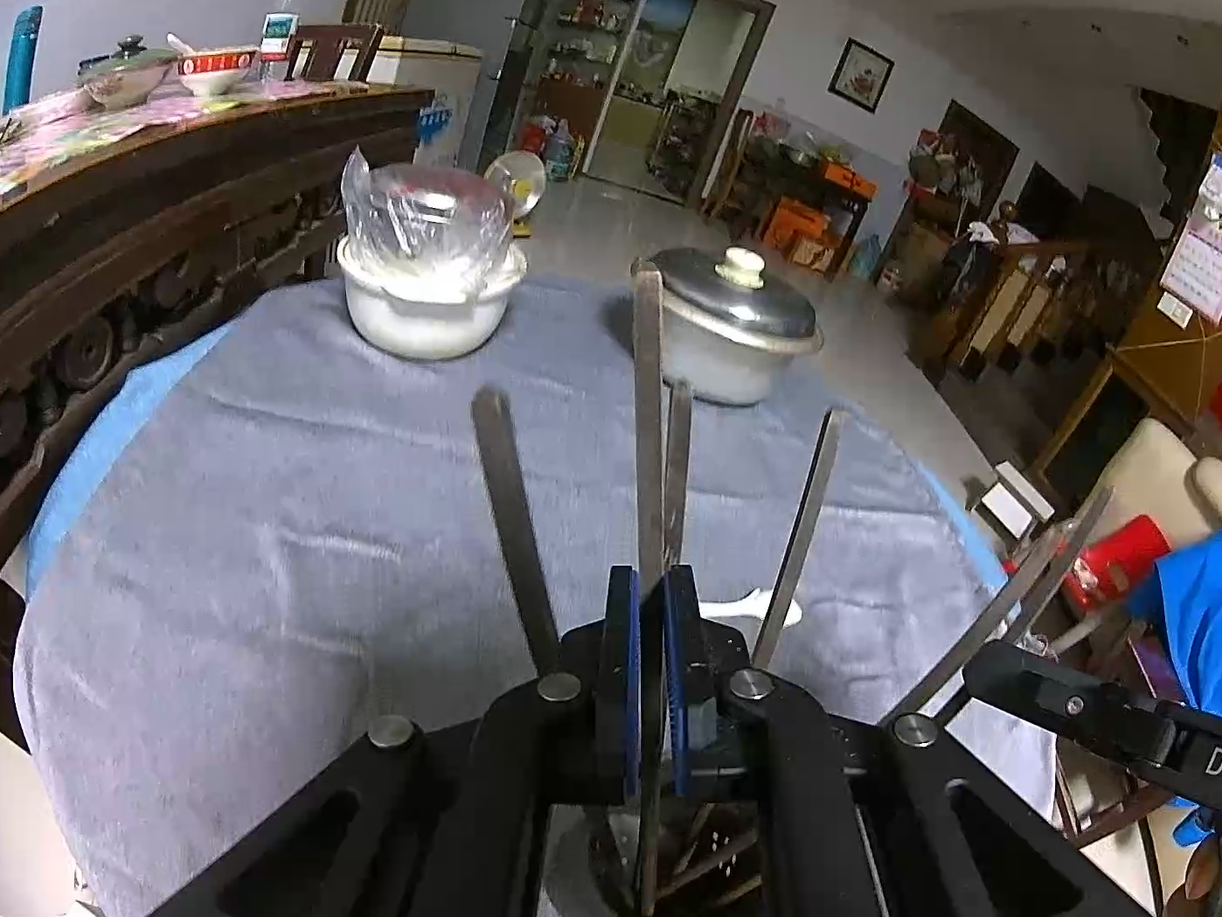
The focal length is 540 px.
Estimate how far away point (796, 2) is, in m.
3.280
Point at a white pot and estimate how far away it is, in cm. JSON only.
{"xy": [421, 330], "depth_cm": 42.9}
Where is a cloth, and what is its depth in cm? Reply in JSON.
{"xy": [281, 571], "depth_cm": 25.8}
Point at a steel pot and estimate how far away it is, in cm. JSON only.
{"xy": [737, 326], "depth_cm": 49.1}
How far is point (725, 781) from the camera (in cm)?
6.4
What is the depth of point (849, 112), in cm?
384.1
